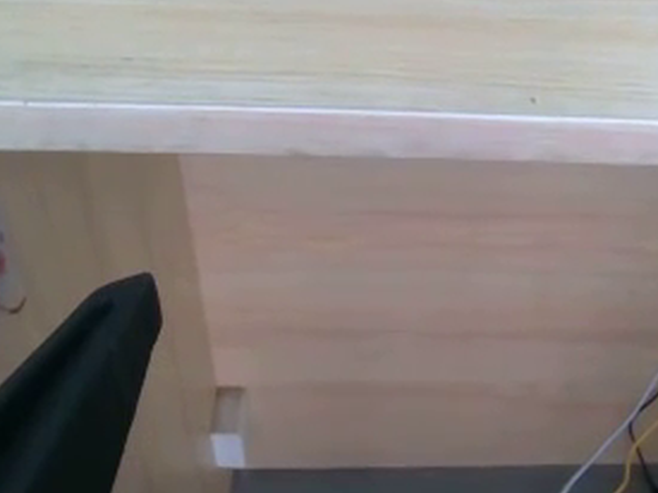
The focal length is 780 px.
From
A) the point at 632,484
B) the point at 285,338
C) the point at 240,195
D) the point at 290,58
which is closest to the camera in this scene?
the point at 290,58

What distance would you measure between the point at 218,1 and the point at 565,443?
3.512 feet

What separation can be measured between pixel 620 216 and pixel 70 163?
643mm

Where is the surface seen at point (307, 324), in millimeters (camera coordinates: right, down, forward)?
(-25, 103, 1055)

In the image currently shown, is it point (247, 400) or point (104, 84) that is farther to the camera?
point (247, 400)

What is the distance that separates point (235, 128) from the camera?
0.25m

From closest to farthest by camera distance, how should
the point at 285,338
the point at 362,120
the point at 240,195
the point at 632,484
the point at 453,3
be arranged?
the point at 362,120 < the point at 453,3 < the point at 240,195 < the point at 285,338 < the point at 632,484

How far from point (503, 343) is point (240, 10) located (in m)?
0.84

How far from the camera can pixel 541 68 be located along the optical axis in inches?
10.86

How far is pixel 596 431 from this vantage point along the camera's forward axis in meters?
1.20

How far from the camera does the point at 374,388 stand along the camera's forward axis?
113.6 centimetres

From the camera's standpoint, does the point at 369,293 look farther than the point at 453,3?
Yes

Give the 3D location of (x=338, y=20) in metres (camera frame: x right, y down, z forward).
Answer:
(0.005, -0.082, 0.305)

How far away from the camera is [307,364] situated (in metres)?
1.10

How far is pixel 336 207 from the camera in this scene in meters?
0.93

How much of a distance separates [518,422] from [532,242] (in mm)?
356

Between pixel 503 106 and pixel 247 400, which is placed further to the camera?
pixel 247 400

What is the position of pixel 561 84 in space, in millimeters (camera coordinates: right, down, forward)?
(77, -53, 265)

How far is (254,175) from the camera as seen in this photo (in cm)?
90.9

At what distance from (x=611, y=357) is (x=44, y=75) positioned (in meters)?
0.98

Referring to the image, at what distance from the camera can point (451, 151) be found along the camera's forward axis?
25.1 cm

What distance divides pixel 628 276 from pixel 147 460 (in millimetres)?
625

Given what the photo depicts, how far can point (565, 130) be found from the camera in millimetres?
248
